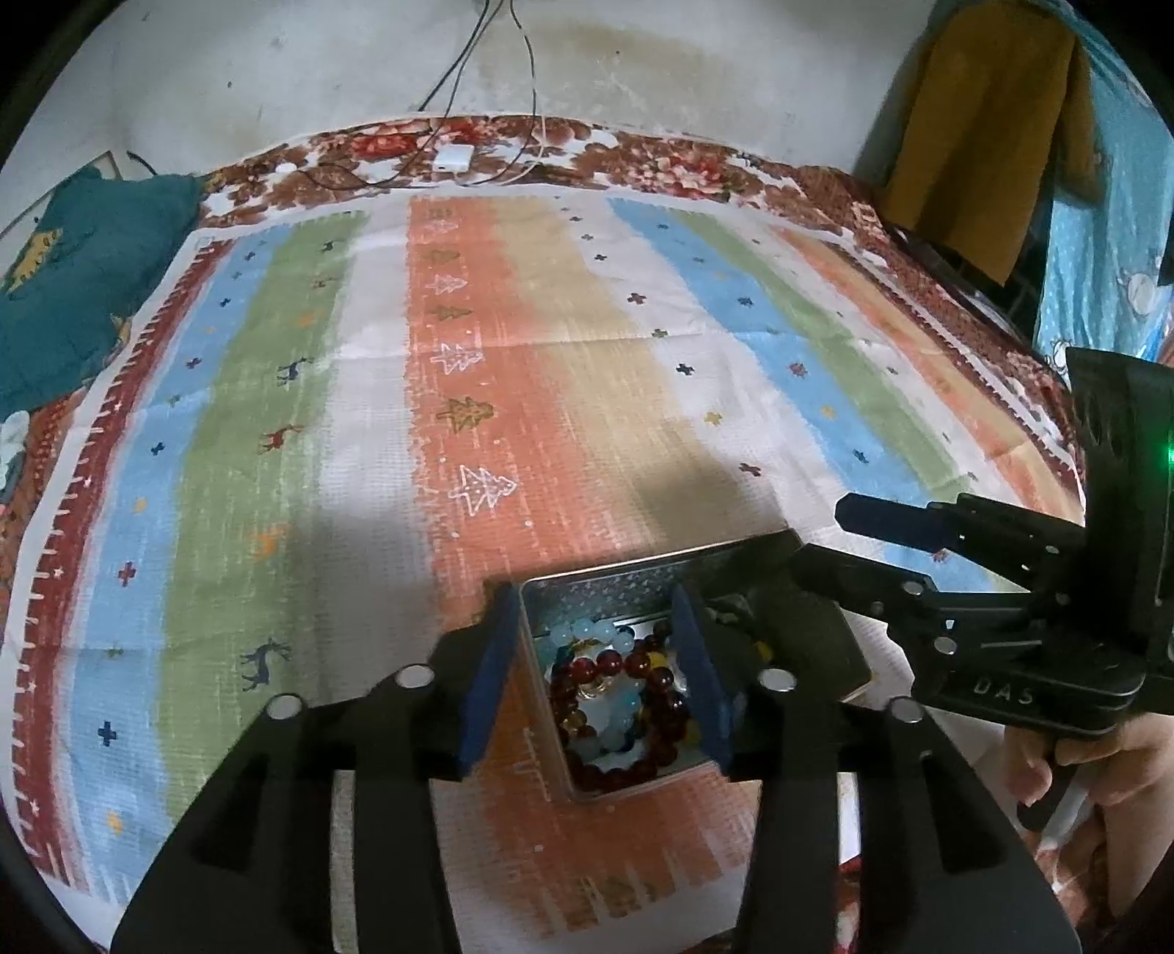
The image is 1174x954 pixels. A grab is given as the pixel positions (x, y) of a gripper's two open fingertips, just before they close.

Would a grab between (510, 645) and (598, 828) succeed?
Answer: Yes

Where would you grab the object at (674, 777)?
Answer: [[535, 812], [591, 738]]

